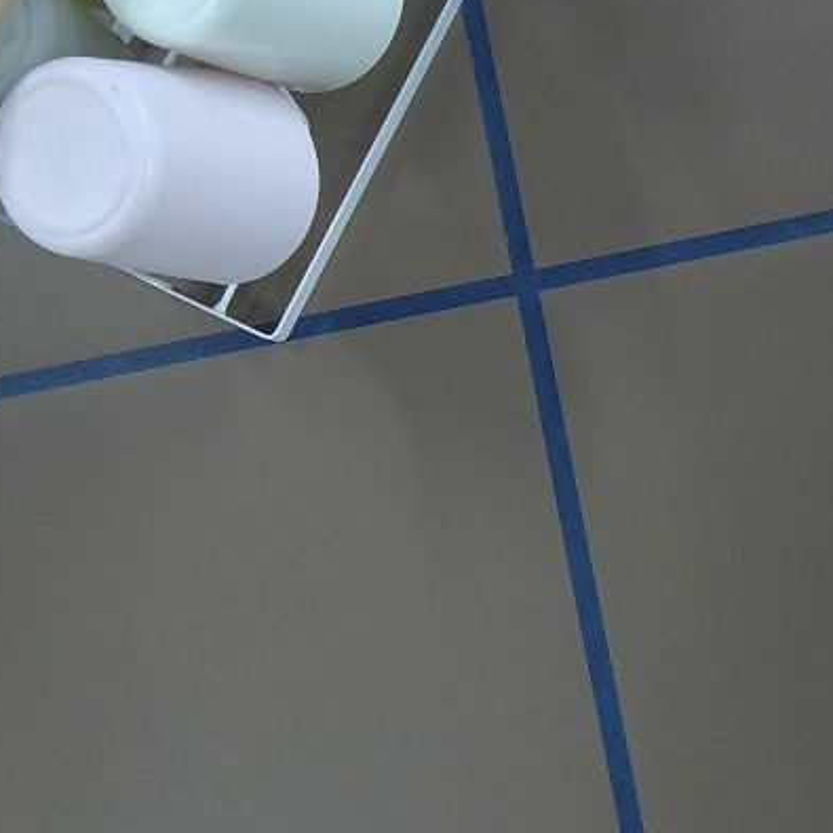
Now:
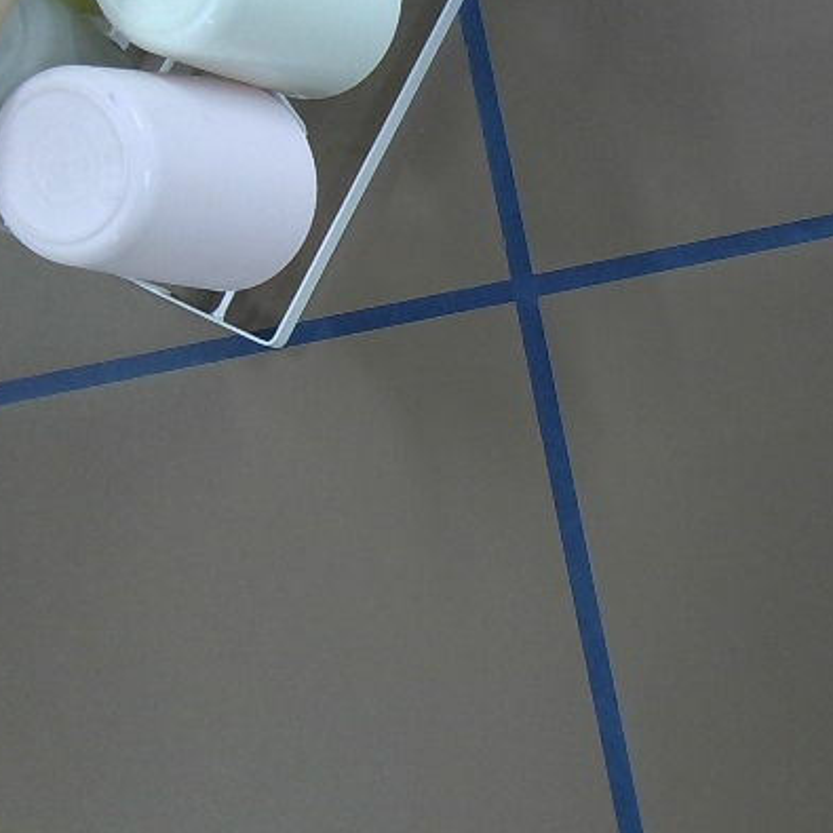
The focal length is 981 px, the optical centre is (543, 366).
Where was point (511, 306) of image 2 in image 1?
[512, 301]
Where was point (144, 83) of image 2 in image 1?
[147, 75]
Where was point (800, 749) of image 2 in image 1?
[800, 745]
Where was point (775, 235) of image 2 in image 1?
[776, 230]
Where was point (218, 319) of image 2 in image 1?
[219, 313]
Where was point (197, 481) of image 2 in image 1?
[198, 476]
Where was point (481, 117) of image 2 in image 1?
[483, 112]
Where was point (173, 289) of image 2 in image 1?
[175, 283]
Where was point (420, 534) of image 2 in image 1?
[421, 529]
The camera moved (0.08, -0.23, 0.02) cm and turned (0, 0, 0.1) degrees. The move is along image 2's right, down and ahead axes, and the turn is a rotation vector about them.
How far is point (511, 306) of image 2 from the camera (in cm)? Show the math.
Same point in image 1: (512, 301)
Lens distortion: small
Without the rotation = (512, 301) rotated by (0, 0, -0.1) degrees = (512, 301)
Shift in y = 301 - 306 = -5 px, too small to triangulate
Depth by eye ~ 43.5 cm
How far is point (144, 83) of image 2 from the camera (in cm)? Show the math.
Same point in image 1: (147, 75)
Lens distortion: small
Without the rotation = (147, 75) rotated by (0, 0, -0.1) degrees = (146, 76)
Shift in y = 76 - 83 = -7 px, too small to triangulate
Depth by eye ~ 28.9 cm
